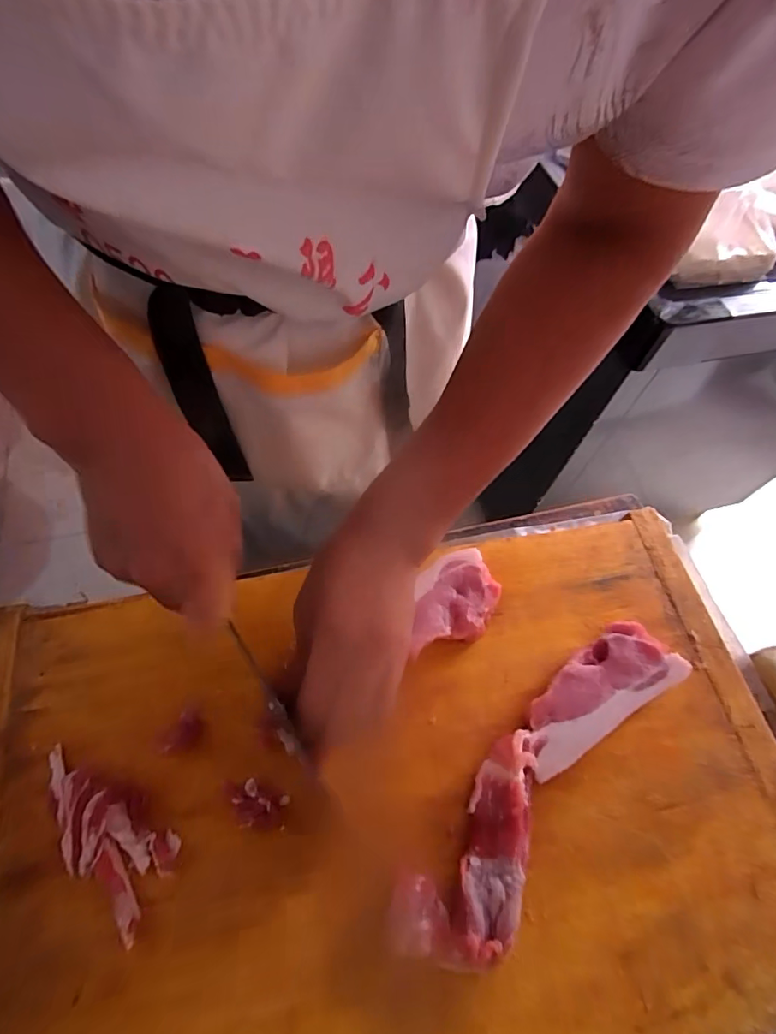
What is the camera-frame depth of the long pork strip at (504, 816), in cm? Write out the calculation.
Edge pixels: (641, 626), (418, 958)
Physical size parallel to the image plane ≈ 27.5 cm
Size in pixels = √((641 - 418)² + (958 - 626)²) = 400 px
Focal length ≈ 490 px
Depth = focal length · physical size / size in pixels = 490 · 27.5 / 400 = 33.7 cm
